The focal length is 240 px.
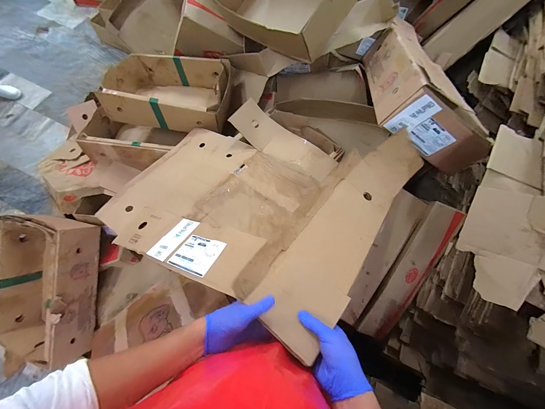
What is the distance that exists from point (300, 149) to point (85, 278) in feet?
3.523

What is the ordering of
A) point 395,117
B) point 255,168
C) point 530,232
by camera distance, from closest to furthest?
point 530,232
point 395,117
point 255,168

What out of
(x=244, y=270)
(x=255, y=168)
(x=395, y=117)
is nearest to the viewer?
(x=244, y=270)

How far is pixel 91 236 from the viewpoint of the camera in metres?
1.045

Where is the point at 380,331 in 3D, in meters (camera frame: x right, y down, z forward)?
(0.438, 0.512, 0.971)

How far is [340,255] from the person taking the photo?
0.587m

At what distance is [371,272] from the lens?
3.141 ft

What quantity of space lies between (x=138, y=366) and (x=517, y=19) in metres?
1.872

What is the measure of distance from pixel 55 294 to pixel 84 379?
85.8 centimetres

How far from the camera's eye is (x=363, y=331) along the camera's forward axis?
3.102 ft

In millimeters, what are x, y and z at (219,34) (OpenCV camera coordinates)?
(-262, -846, 1200)

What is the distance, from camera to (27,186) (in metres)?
1.448

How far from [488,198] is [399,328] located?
58.1 cm

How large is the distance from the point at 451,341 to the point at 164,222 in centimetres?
106.0

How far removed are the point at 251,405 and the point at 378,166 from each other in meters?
0.699

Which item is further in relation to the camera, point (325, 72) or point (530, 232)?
point (325, 72)

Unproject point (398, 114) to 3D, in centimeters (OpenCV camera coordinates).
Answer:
(40.5, -28.8, 77.5)

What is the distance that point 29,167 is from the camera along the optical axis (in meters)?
1.575

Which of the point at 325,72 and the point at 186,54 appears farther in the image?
the point at 186,54

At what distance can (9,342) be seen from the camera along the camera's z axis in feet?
3.405

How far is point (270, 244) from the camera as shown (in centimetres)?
54.1

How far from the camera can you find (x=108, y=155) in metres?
1.171

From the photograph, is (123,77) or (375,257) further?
(123,77)
